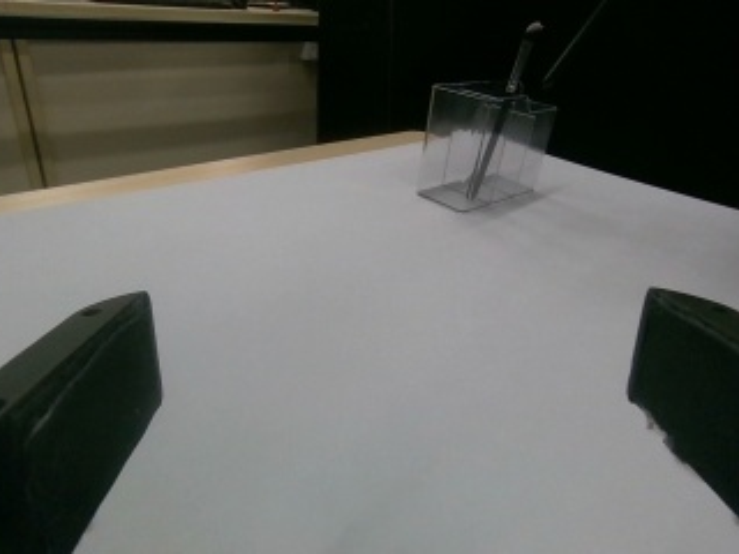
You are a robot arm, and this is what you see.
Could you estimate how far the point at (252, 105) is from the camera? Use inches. ~68.4 in
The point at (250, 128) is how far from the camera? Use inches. ~69.8 in
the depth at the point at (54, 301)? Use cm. ~27.5 cm
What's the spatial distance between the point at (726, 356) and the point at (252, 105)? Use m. ~1.833 m
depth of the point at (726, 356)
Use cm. ~7.5 cm
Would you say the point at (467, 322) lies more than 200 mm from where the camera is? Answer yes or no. Yes
